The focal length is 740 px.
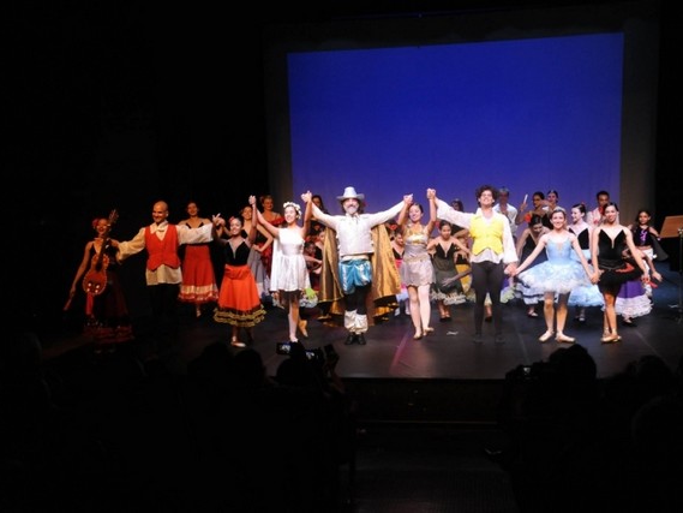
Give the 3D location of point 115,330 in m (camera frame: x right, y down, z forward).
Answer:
(-2.17, 0.72, 7.15)

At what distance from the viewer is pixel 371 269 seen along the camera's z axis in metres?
7.55

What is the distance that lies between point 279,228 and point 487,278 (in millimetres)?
2122

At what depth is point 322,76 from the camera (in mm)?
11356

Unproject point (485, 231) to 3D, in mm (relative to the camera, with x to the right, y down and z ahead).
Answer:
(1368, -239, 7008)

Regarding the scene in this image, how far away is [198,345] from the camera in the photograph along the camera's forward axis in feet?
25.2

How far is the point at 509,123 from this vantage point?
10879 mm

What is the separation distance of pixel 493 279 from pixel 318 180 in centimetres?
501

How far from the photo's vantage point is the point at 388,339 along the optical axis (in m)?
7.60

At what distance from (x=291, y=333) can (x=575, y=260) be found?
2.96 m

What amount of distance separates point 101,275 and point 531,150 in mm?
6592

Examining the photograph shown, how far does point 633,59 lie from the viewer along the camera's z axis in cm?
1045

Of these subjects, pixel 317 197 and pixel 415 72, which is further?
pixel 415 72

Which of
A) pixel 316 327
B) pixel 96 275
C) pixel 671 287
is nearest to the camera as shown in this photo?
pixel 96 275

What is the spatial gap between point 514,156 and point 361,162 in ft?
7.50

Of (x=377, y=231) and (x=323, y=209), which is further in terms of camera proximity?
(x=323, y=209)

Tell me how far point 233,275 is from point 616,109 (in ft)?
21.0

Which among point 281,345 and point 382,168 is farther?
point 382,168

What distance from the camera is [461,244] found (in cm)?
834

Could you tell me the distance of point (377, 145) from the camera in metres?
11.3

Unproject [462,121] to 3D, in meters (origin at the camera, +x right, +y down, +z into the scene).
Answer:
(1.81, -2.01, 11.02)

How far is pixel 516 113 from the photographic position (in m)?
10.8

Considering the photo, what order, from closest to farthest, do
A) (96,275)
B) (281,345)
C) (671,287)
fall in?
1. (281,345)
2. (96,275)
3. (671,287)
